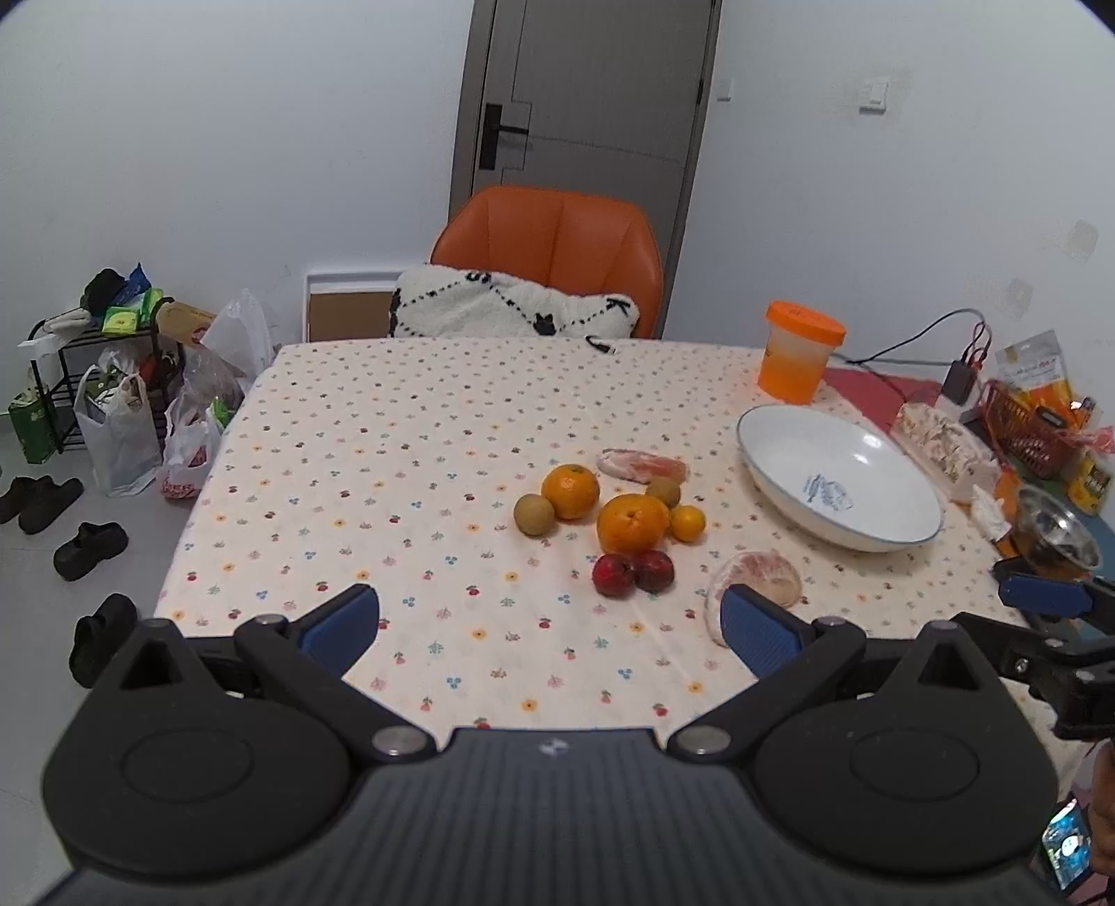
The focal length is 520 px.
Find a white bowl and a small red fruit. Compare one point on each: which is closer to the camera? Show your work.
White bowl: at (834, 476), depth ≈ 44.3 cm
Small red fruit: at (613, 577), depth ≈ 29.3 cm
Compare the depths: 29.3 < 44.3
Closer to the camera: small red fruit
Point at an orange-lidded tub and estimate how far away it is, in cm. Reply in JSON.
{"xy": [803, 338], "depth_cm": 54.0}
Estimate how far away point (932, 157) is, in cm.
76.8
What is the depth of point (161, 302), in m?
1.30
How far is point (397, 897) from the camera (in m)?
0.03
